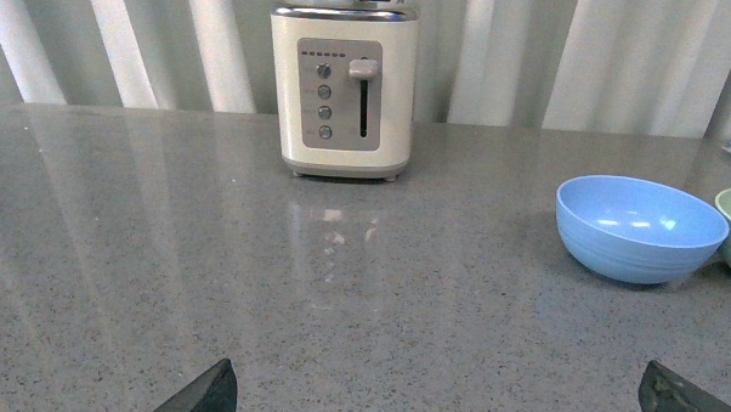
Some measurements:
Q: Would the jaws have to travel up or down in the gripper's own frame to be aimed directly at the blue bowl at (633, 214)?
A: Move the gripper down.
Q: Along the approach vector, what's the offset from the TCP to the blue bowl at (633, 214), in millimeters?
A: 347 mm from the fingertips.
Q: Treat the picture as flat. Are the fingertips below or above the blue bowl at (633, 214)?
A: The fingertips appear below the blue bowl at (633, 214) in the picture.
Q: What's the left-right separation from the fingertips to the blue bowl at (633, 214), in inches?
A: About 8.8 in right.
